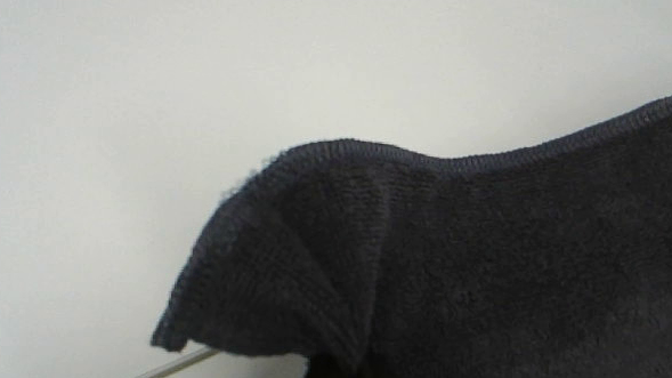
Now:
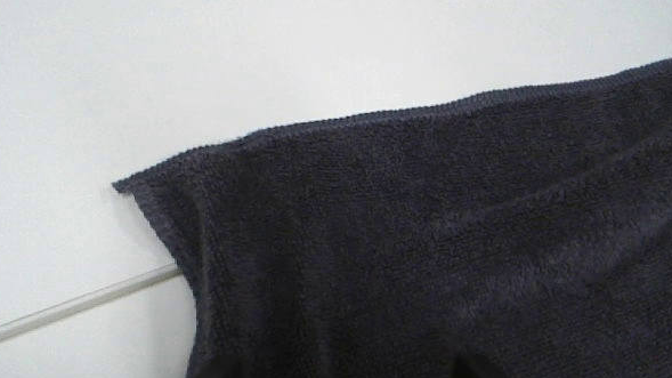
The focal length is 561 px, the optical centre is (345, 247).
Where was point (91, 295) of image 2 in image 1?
out of view
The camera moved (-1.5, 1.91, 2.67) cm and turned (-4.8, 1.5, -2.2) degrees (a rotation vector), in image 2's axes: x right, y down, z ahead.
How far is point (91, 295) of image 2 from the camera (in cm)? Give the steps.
Same point in image 1: out of view, so can't triangulate
Depth ≈ 16.8 cm
